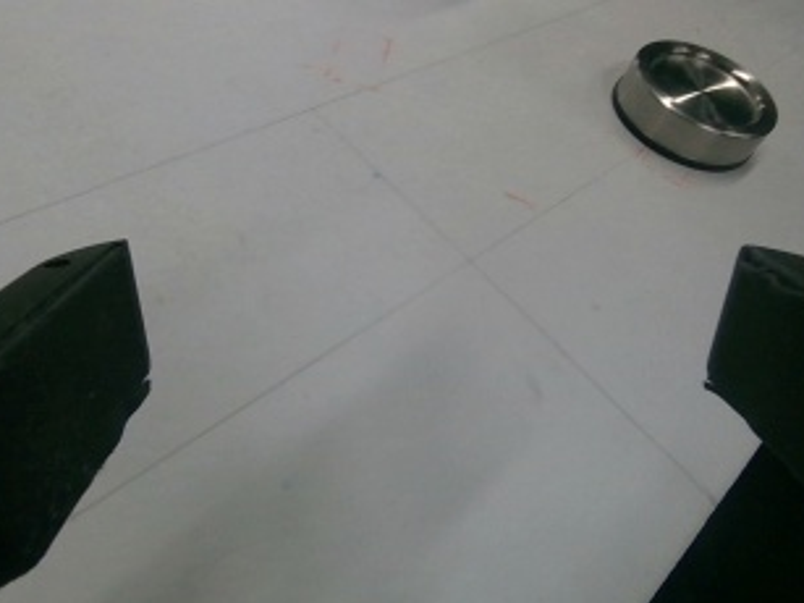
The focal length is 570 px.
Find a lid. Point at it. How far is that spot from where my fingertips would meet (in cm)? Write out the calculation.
Where the fingertips would meet: pixel (418, 290), depth ≈ 10.8 cm
Lid: pixel (692, 100), depth ≈ 26.1 cm
Forward = object depth − fingertip depth = 26.1 − 10.8 = 15.3 cm
Right of the fingertips ≈ 13.4 cm
Down from the fingertips ≈ -9.4 cm
Total distance = √(forward² + right² + down²) = √(15.3² + 13.4² + (-9.4)²) = 22.4 cm
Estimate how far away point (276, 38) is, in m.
0.251
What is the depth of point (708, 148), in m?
0.252
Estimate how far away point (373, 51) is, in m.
0.260
